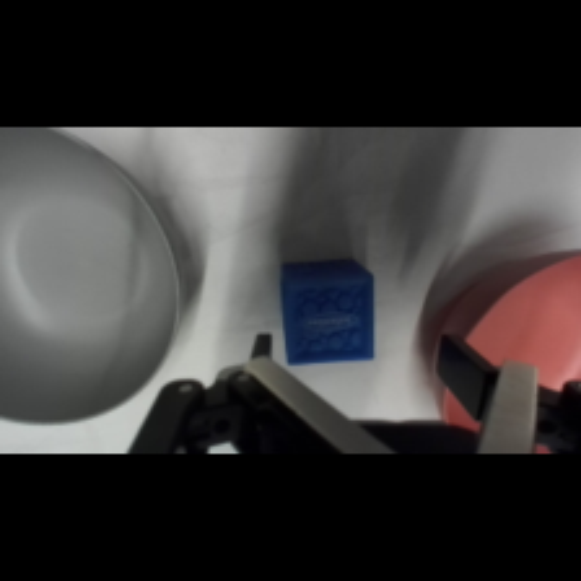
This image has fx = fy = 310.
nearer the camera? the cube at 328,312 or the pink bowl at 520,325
the cube
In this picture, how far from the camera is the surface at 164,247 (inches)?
8.7 in
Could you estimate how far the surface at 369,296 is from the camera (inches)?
7.4 in
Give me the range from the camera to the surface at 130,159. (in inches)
8.2 in
